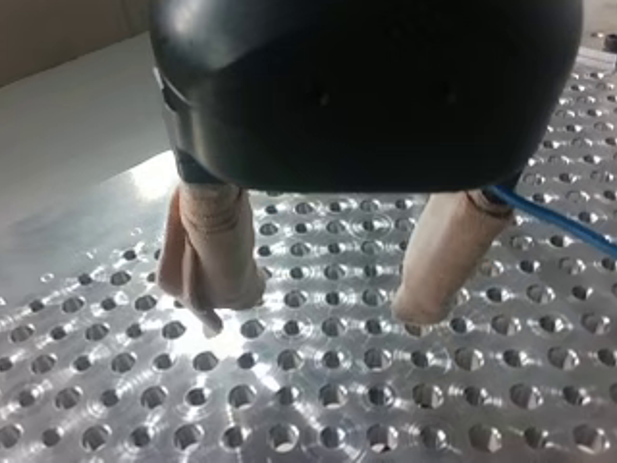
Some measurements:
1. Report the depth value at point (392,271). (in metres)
0.221 m
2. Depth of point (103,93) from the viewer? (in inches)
84.5 in
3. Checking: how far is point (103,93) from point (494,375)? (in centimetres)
219.5 cm
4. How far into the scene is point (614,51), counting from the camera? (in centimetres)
34.1 cm
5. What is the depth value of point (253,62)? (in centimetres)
7.7 cm
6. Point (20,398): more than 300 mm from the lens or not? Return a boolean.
False
